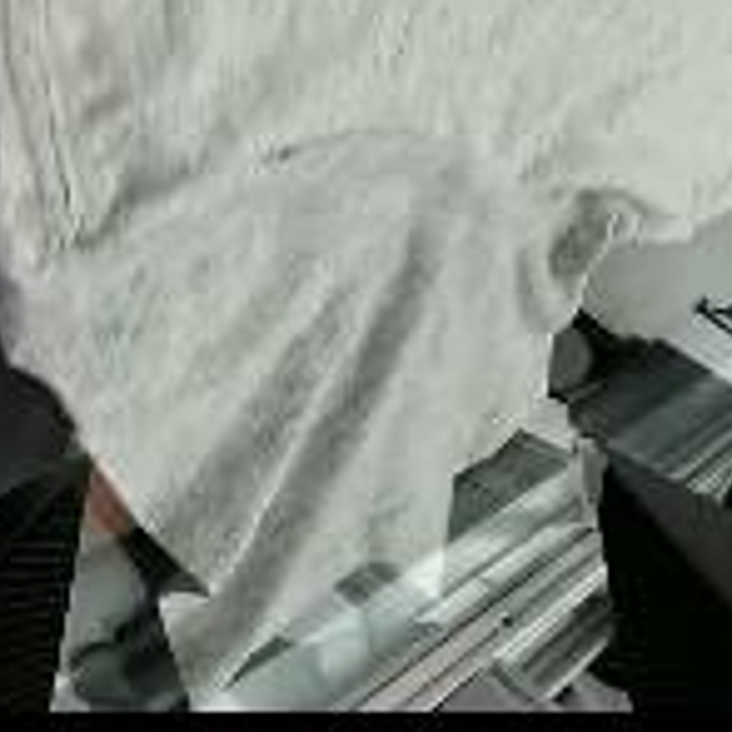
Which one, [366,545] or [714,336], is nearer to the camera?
[366,545]

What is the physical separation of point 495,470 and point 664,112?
6.14 inches

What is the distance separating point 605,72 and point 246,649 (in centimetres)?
21.3

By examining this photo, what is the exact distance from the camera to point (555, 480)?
53.6 centimetres

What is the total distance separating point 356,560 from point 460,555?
0.090m

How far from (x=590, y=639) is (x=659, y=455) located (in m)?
0.161

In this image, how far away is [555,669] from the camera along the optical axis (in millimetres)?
735

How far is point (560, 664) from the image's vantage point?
2.431 feet

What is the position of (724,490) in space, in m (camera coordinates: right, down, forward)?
(0.230, 0.080, 0.779)

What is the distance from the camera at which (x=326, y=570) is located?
1.317 feet

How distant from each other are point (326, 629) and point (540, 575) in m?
0.205

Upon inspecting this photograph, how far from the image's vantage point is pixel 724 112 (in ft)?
1.394

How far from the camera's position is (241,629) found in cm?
38.4

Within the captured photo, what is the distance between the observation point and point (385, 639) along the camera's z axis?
49.6cm

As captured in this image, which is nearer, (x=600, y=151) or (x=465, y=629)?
(x=600, y=151)

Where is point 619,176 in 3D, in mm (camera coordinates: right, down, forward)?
(83, -62, 392)

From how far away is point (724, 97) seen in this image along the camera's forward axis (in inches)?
16.43

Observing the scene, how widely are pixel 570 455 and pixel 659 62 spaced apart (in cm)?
21.2

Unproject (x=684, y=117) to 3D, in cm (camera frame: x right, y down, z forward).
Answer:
(10.8, -8.4, 40.4)

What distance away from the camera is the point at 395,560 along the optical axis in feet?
1.448
